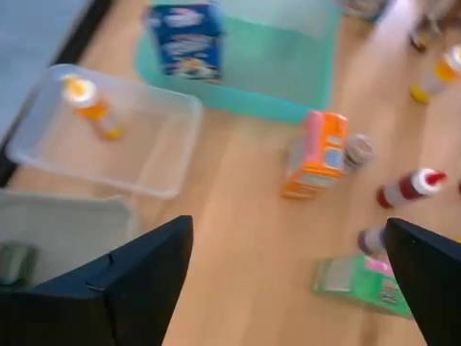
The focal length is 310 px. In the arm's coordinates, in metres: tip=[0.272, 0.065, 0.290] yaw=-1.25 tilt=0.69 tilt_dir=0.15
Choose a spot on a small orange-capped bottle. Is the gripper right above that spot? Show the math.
Small orange-capped bottle: pixel (82, 96)
Going straight down, the gripper lands at: (235, 268)
Error right in the image ≈ -0.172 m
Error up in the image ≈ 0.169 m
Image right, in the arm's axes = (cos(yaw), sin(yaw)) = (cos(-1.25), sin(-1.25)) = (0.315, -0.949)
Image up, in the arm's axes = (-sin(yaw), cos(yaw)) = (0.949, 0.315)
Move = error right · image right + error up · image up = -0.172 · (0.315, -0.949) + 0.169 · (0.949, 0.315) = (0.106, 0.216) m
New position = tip + move = (0.272, 0.065) + (0.106, 0.216) = (0.378, 0.281) m
Distance to move = √(0.106² + 0.216²) = 0.241 m
Lined up (within 0.02 m)? 0.241 ≥ 0.02, so no
